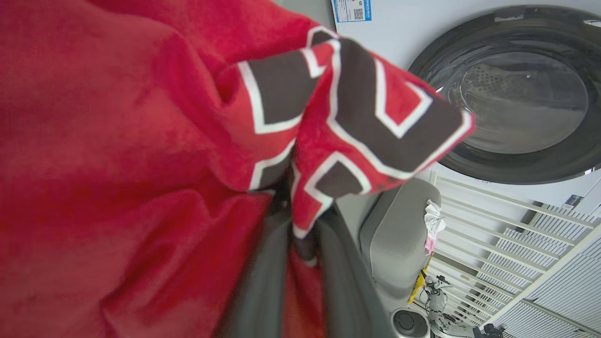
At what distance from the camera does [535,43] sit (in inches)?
14.14
